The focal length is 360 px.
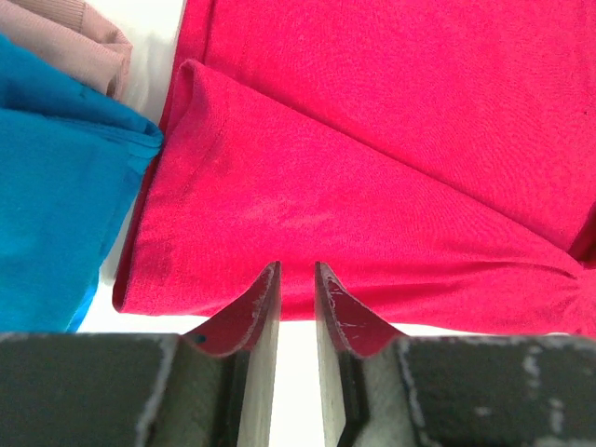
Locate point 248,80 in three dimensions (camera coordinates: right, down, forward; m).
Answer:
(-0.024, -0.066, 0.165)

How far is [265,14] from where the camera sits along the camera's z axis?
0.517 ft

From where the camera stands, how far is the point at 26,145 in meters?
0.105

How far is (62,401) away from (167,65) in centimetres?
14.6

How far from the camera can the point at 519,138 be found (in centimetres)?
25.5

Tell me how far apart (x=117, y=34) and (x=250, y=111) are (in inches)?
2.20

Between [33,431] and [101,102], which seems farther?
[101,102]

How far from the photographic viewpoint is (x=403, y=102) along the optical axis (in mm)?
204

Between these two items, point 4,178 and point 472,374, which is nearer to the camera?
point 472,374

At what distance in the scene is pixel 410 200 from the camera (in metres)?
0.230

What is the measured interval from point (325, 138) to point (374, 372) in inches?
6.01

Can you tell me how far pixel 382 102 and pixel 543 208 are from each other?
0.194m

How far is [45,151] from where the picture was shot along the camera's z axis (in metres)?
0.109

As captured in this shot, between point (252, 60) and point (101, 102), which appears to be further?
point (252, 60)

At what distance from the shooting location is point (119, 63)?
0.124 m

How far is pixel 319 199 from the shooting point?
198 millimetres

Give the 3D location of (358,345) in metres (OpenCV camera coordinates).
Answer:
(0.011, 0.022, 0.067)

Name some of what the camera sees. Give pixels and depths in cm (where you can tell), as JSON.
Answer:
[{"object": "pinkish-beige cloth", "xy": [79, 42], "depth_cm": 11.6}, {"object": "red hem", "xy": [280, 309]}, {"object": "blue shirt", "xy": [56, 186], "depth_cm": 11.4}]
